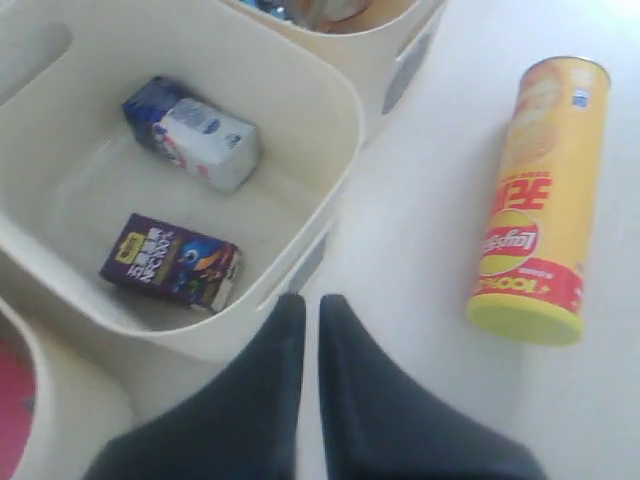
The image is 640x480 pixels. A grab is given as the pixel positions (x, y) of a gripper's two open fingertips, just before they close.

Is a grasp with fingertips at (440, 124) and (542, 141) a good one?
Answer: No

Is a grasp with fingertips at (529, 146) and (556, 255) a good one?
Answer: No

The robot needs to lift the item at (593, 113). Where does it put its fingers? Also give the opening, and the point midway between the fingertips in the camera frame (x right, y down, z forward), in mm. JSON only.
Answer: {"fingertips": [[486, 175], [602, 204]], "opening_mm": 80, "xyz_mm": [163, -20, 359]}

